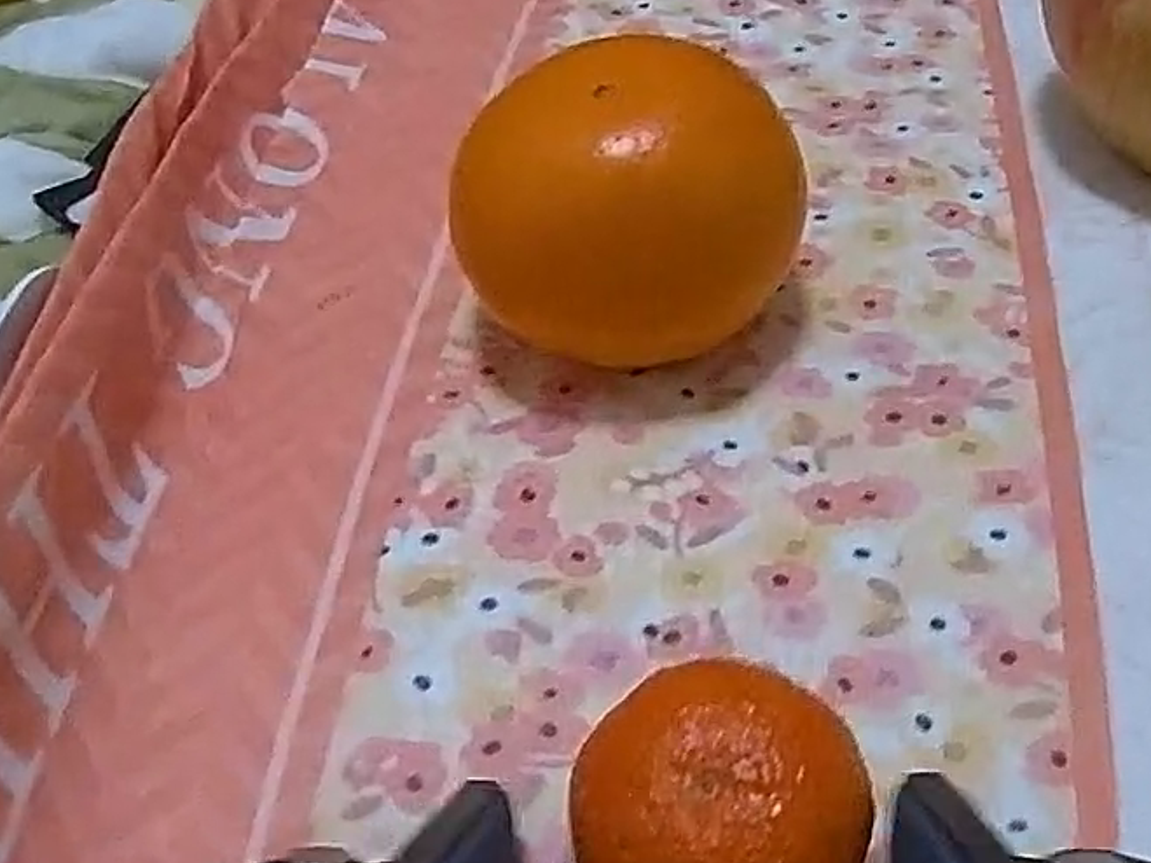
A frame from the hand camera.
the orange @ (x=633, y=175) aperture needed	5.7 cm
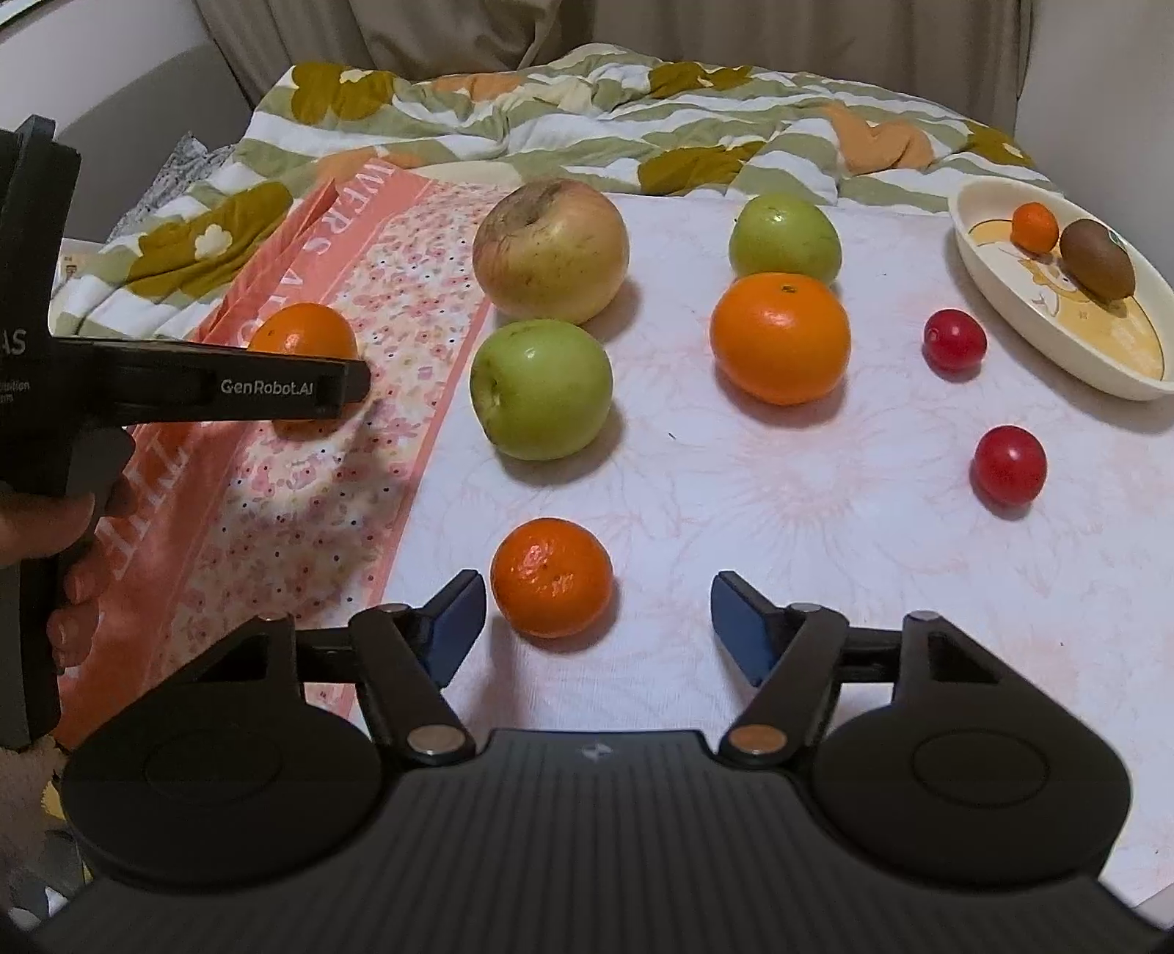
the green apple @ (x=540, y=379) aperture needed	5.1 cm
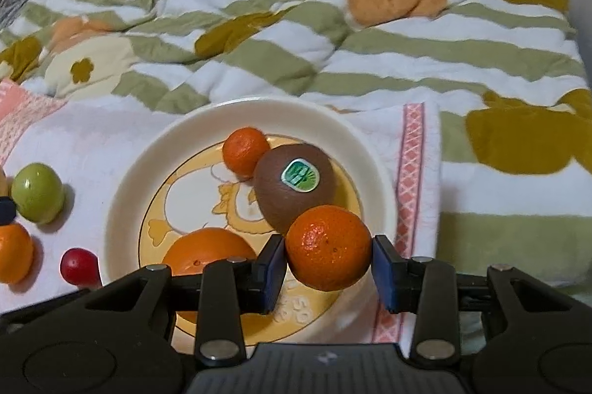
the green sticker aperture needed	2.1 cm
